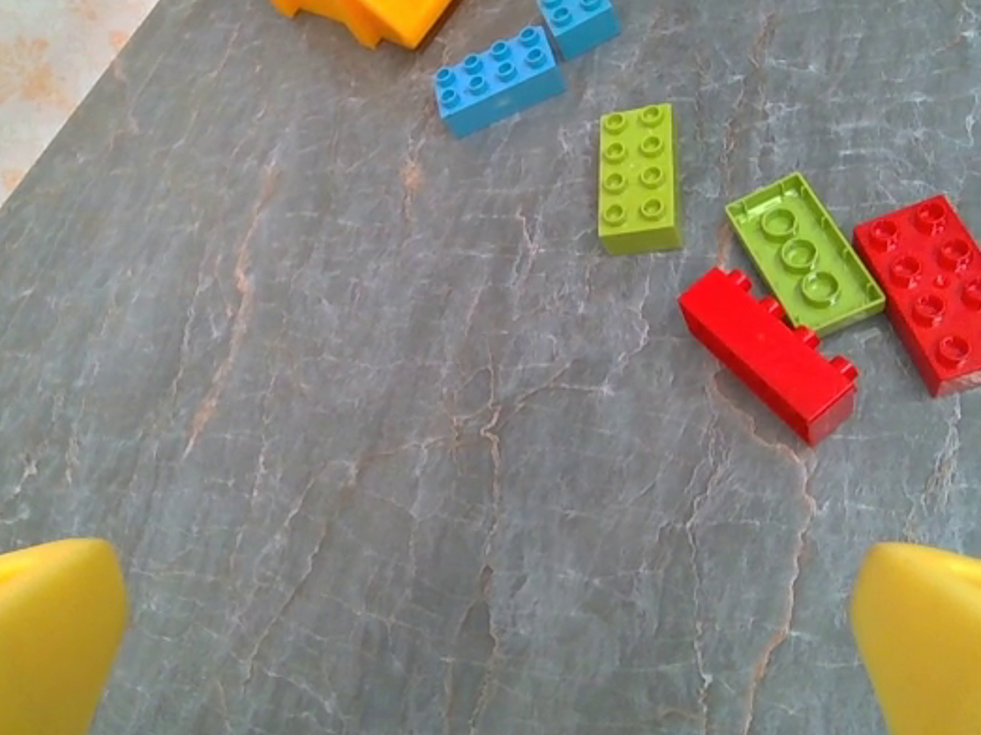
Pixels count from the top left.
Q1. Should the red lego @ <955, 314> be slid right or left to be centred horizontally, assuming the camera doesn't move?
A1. left

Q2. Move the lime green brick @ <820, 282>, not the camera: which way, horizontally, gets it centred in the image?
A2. left

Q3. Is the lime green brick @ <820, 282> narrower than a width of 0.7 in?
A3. No

